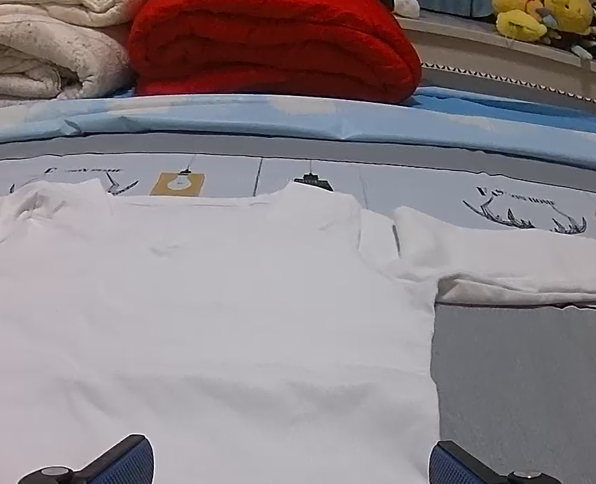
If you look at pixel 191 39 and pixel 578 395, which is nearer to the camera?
pixel 578 395

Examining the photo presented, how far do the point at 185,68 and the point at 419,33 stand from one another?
2.513 ft

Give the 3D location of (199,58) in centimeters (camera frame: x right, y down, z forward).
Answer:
(-18.8, -36.6, 93.3)

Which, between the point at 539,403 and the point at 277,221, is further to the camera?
the point at 277,221

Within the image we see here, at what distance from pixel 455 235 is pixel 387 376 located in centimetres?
25.2

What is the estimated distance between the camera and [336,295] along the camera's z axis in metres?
0.43

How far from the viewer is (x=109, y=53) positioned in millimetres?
923

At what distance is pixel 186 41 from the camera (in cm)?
90.8

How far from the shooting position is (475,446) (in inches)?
11.75

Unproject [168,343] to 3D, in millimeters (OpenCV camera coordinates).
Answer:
(-98, 75, 368)

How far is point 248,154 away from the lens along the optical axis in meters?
0.73

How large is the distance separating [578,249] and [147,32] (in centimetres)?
82.4

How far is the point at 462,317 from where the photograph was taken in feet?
1.37

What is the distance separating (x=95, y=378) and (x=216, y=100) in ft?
2.18

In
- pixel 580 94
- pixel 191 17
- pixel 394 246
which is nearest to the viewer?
pixel 394 246

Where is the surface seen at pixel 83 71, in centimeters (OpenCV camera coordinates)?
(-41.3, -35.0, 88.8)

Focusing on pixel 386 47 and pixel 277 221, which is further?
pixel 386 47

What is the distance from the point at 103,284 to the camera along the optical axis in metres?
0.43

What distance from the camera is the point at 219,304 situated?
411 millimetres

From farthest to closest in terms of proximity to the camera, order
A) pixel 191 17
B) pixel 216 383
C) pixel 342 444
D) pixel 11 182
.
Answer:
pixel 191 17, pixel 11 182, pixel 216 383, pixel 342 444

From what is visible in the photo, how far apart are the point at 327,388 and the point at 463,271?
0.22 m

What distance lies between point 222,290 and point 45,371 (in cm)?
16.5

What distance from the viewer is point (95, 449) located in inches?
10.98
